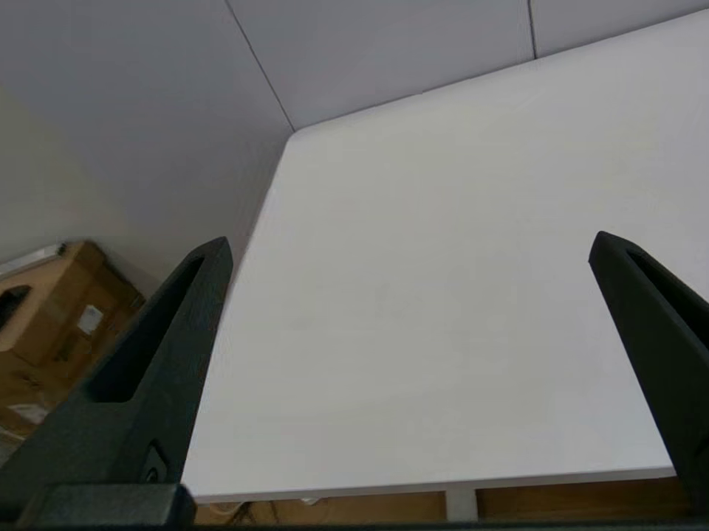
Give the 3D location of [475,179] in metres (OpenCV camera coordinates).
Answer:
(0.141, -0.100, 0.548)

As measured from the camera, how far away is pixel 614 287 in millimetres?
110

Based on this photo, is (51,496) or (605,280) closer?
(51,496)

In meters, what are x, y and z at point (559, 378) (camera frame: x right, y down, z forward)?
(0.155, 0.086, 0.349)

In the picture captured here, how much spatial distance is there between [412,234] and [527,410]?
236 mm

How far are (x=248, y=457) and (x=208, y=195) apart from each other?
0.646 meters

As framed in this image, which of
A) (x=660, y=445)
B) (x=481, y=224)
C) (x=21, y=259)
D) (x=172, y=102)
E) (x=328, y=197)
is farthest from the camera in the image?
(x=21, y=259)

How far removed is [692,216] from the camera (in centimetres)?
40.2

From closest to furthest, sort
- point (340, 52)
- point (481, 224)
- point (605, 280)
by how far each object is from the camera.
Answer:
point (605, 280), point (481, 224), point (340, 52)

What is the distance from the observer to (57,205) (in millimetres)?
1071

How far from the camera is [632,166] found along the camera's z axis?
47.0 cm

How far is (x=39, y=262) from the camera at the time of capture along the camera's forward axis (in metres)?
1.142

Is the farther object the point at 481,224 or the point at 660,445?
the point at 481,224

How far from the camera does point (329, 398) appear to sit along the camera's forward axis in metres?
0.414

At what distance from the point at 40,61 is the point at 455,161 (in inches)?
26.25

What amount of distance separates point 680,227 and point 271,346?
0.395 m

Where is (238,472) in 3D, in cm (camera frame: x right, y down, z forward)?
(-9.5, 17.2, 39.7)

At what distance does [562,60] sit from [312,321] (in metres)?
0.512

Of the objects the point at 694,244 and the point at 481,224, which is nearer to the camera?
the point at 694,244

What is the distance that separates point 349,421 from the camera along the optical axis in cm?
39.1

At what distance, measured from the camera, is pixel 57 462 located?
67mm

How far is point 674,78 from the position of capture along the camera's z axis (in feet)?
1.772
